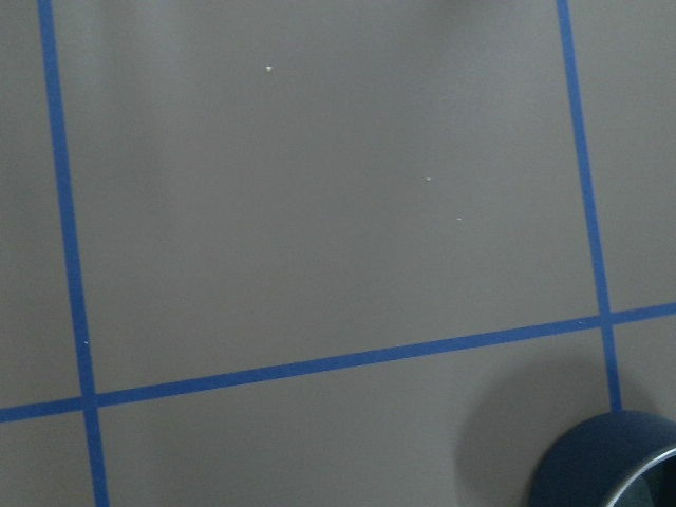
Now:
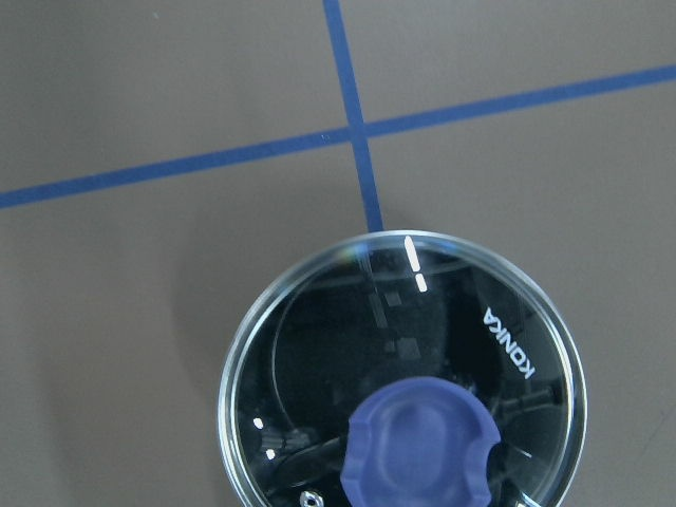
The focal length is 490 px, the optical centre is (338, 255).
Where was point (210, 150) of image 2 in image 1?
[493, 331]
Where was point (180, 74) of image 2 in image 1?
[473, 268]
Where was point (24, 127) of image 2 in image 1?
[344, 305]
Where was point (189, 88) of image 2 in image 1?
[480, 280]
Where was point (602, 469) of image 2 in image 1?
out of view
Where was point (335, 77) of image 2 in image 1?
[591, 277]
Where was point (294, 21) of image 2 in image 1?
[563, 232]
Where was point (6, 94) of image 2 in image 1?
[331, 277]
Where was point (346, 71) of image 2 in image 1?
[600, 273]
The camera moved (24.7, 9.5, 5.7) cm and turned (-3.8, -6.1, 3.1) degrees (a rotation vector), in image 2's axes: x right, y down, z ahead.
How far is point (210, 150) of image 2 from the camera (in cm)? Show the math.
Match in image 1: (493, 331)
Lens distortion: small
With the camera's turn undone = (493, 331) rotated by (3.8, 6.1, -3.1) degrees = (554, 290)
Parallax in x = 554 − 210 = 344 px
Pixels from centre = 554 − 338 = 216 px
Depth = (focal length × move right − pixels from centre × move ahead) / parallax = (490 × 24.7 − 216 × 5.7) / 344 = (12103 − 1231.2) / 344 = 10871.8 / 344 = 31.6 cm
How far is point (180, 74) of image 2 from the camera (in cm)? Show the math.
Match in image 1: (473, 268)
Lens distortion: small
With the camera's turn undone = (473, 268) rotated by (3.8, 6.1, -3.1) degrees = (531, 226)
Parallax in x = 531 − 180 = 351 px
Pixels from centre = 531 − 338 = 193 px
Depth = (focal length × move right − pixels from centre × move ahead) / parallax = (490 × 24.7 − 193 × 5.7) / 351 = (12103 − 1100.1) / 351 = 11002.9 / 351 = 31.3 cm
